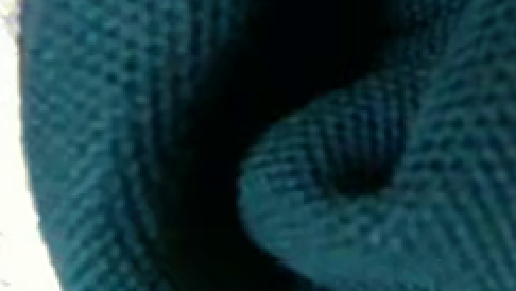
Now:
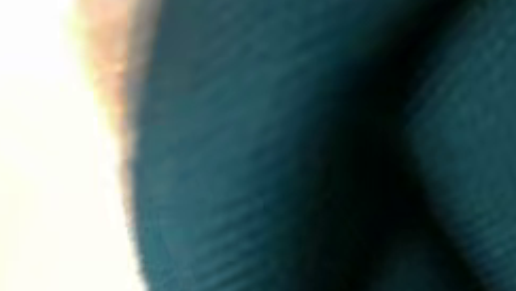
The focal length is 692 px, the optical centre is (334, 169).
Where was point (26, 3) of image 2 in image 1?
out of view
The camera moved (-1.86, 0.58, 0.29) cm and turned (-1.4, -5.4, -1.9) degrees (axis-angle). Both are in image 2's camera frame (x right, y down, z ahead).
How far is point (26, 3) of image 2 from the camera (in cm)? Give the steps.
In image 1: out of view, so can't triangulate
Depth ≈ 7.1 cm
